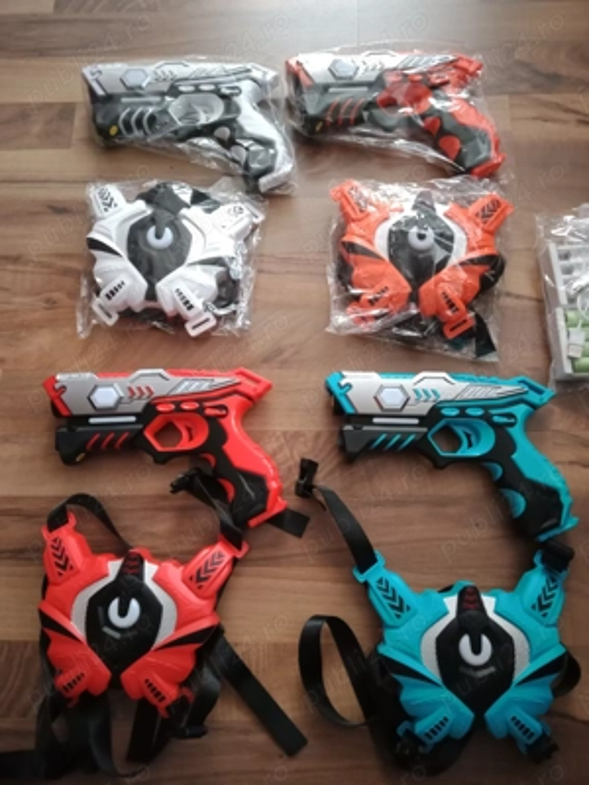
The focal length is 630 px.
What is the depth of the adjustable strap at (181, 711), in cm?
53.2
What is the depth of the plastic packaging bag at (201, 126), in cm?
68.9
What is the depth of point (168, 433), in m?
0.564
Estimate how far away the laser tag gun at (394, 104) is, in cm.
68.9
